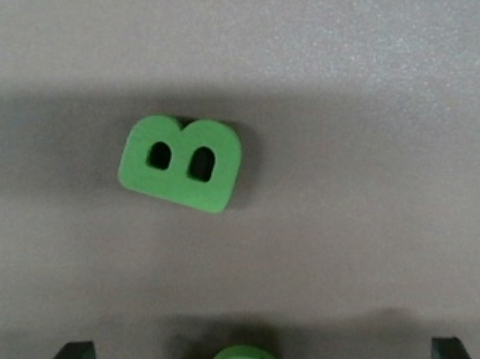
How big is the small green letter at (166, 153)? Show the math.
Actual size: about 3.1 cm
Opposite edges: (126, 142), (236, 173)
Size in pixels = sqrt((236 - 126)^2 + (173 - 142)^2) = 114 px
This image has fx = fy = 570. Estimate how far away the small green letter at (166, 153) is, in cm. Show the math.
Distance = focal length * actual size / size in pixels = 570 * 3.1 / 114 = 15.5 cm
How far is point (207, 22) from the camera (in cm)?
15.8
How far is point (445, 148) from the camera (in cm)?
16.3
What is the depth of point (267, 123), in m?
0.161
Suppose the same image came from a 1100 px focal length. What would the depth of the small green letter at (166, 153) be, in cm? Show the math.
Distance = focal length * actual size / size in pixels = 1100 * 3.1 / 114 = 29.9 cm
